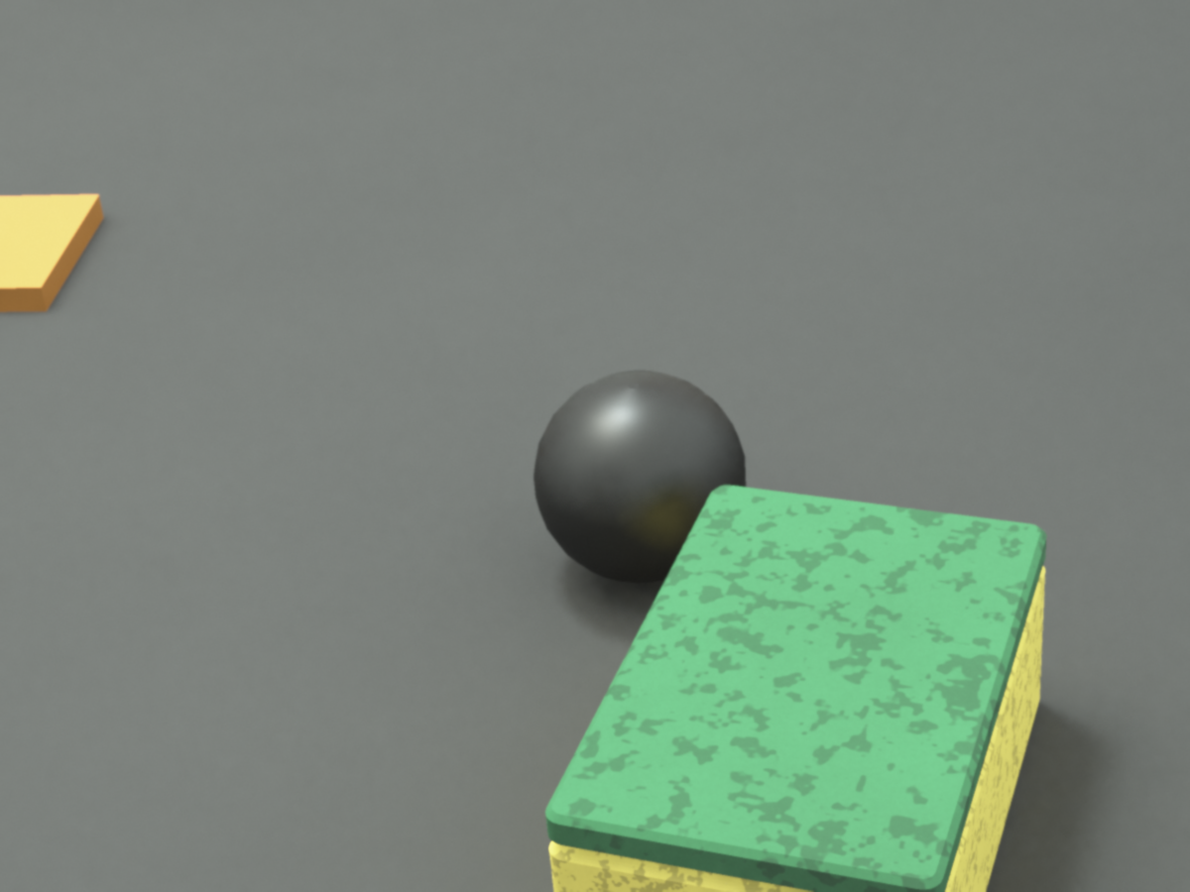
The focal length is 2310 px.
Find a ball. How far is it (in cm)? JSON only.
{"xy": [633, 472], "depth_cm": 41.2}
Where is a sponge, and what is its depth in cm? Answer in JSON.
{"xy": [813, 707], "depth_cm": 34.5}
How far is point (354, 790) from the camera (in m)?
0.39
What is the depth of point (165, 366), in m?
0.52
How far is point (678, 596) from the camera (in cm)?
37.1
